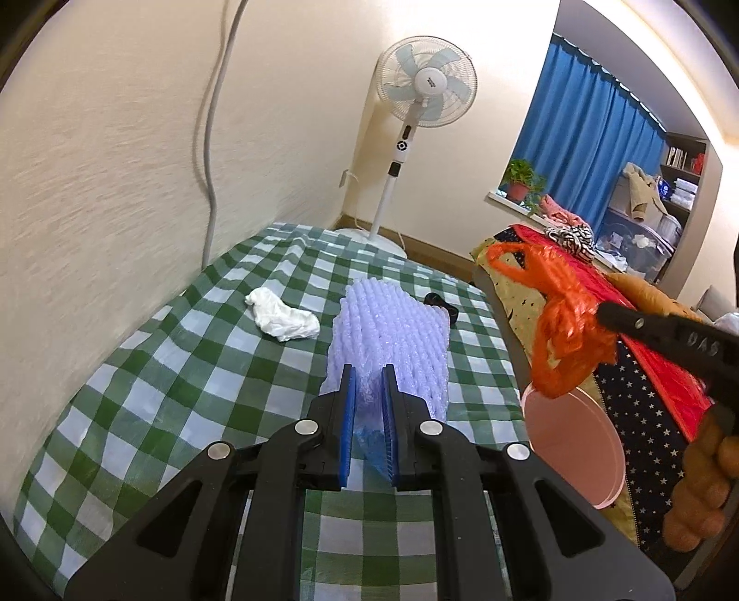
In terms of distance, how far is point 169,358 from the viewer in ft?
0.70

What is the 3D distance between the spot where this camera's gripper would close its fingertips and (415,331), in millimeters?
42

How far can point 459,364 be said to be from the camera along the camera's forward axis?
14.44 inches

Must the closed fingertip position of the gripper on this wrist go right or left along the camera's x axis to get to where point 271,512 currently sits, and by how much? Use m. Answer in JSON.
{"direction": "left", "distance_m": 0.021}

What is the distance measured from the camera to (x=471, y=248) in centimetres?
163.1

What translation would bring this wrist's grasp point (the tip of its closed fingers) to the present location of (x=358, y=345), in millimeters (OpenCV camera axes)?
(-5, -13, 11)

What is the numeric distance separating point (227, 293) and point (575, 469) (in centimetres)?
65.6

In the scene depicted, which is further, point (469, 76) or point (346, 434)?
point (469, 76)

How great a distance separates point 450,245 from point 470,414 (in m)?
1.47

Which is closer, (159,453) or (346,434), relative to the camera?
(346,434)

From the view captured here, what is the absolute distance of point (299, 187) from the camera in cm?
68.4

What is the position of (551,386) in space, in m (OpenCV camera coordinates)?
(0.121, 0.056, 0.154)

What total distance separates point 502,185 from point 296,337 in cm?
189.6

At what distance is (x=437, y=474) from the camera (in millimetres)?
63

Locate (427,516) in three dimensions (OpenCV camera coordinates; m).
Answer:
(0.048, 0.180, 0.185)

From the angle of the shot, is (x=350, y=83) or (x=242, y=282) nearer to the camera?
(x=242, y=282)

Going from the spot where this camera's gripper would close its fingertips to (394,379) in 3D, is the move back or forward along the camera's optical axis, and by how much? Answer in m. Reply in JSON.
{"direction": "back", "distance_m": 0.021}

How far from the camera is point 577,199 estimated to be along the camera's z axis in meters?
1.86

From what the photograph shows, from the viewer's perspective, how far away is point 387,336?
0.487 feet

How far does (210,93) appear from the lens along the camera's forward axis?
0.21 m

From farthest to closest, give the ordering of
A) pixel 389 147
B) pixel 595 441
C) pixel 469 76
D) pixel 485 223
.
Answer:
pixel 485 223
pixel 389 147
pixel 469 76
pixel 595 441

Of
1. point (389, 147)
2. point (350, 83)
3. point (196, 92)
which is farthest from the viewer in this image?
point (389, 147)

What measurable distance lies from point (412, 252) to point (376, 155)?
0.60 meters

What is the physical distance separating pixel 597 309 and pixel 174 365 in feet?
1.15

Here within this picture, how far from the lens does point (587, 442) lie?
1.190 feet

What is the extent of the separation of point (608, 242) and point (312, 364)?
2.72 m

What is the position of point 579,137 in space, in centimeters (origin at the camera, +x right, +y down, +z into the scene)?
(174.9, -136.8, 158.0)
